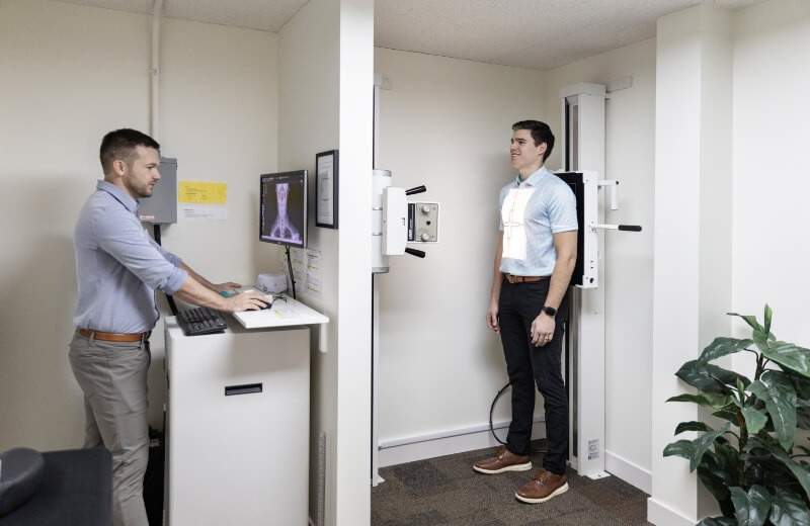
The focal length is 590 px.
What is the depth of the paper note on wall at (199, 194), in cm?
295.5
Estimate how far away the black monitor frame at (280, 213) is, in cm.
257.8
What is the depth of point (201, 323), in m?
2.44
